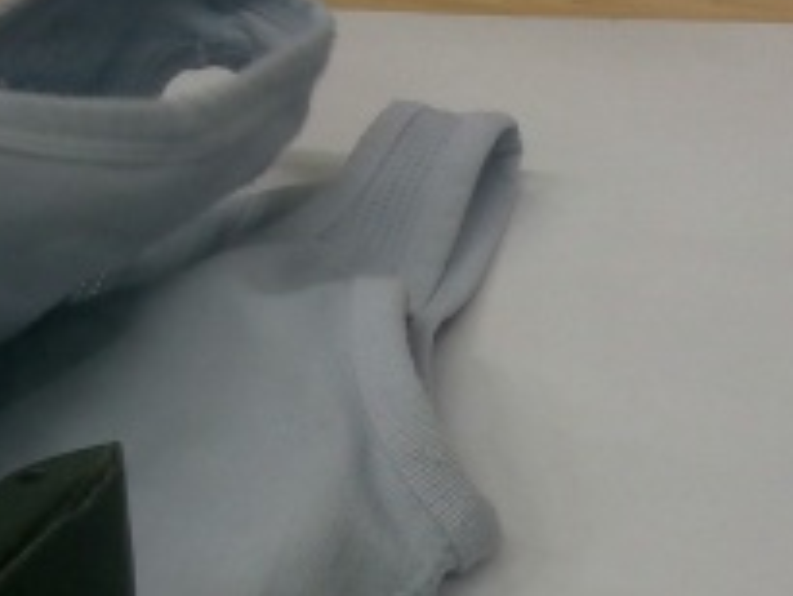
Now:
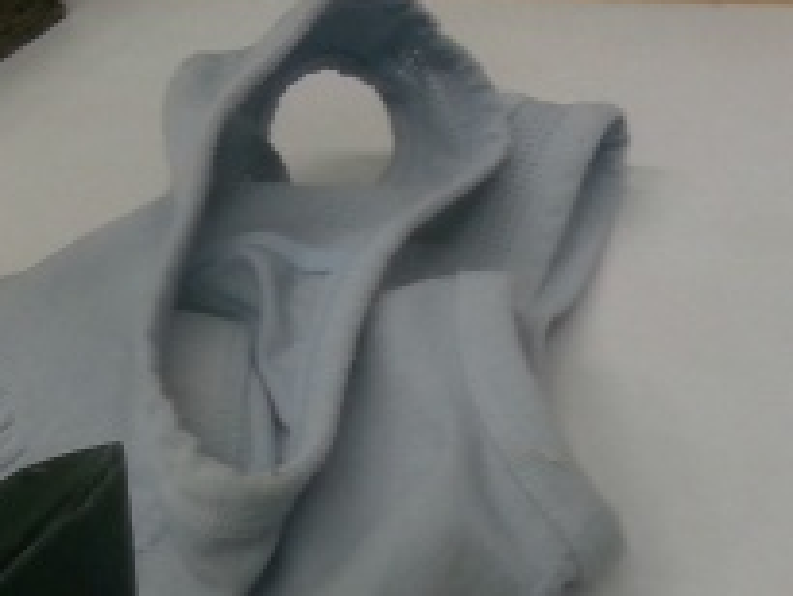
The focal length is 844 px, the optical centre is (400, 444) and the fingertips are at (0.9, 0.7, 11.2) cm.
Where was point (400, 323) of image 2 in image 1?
[288, 326]
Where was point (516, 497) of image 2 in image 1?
[401, 494]
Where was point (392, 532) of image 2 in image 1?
[276, 526]
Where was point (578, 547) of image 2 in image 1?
[458, 540]
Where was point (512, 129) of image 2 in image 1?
[410, 136]
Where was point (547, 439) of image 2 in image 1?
[433, 439]
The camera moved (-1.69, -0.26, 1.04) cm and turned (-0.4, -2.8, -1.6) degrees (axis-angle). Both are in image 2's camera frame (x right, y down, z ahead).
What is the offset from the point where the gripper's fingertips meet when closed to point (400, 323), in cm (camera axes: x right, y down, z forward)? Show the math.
Same point in image 1: (288, 326)
Lens distortion: small
Corrected for the turn = (288, 326) rotated by (0.4, 2.8, 1.6) degrees = (333, 318)
Shift in x = 333 - 400 = -67 px
Pixels from centre = 333 - 400 = -67 px
Depth = (focal length × move right - pixels from centre × move ahead) / shift = (844 × (-1.69) - (-67) × 1.04) / (-67) = (-1426.36 - (-69.68)) / (-67) = -1356.68 / (-67) = 20.2 cm
Right of the camera = (x - centre x) × depth / focal length = (400 - 400) × 20.2 / 844 = 0.0 cm
Down from the camera = (y - centre y) × depth / focal length = (323 - 444) × 20.2 / 844 = -2.9 cm
Offset = (right, down, depth) - fingertips = (0.0, -2.9, 20.2) - (0.9, 0.7, 11.2) = (-0.9, -3.6, 9.0) cm
Between the fingers? no
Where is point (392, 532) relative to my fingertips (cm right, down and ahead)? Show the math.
Same point in image 1: (276, 526)
Lens distortion: small
Corrected for the turn = (276, 526) rotated by (0.4, 2.8, 1.6) degrees = (316, 517)
Shift in x = 316 - 392 = -76 px
Pixels from centre = 316 - 400 = -84 px
Depth = (focal length × move right - pixels from centre × move ahead) / shift = (844 × (-1.69) - (-84) × 1.04) / (-76) = (-1426.36 - (-87.36)) / (-76) = -1339 / (-76) = 17.6 cm
Right of the camera = (x - centre x) × depth / focal length = (392 - 400) × 17.6 / 844 = -0.2 cm
Down from the camera = (y - centre y) × depth / focal length = (532 - 444) × 17.6 / 844 = 1.8 cm
Offset = (right, down, depth) - fingertips = (-0.2, 1.8, 17.6) - (0.9, 0.7, 11.2) = (-1.1, 1.1, 6.4) cm
Between the fingers? no
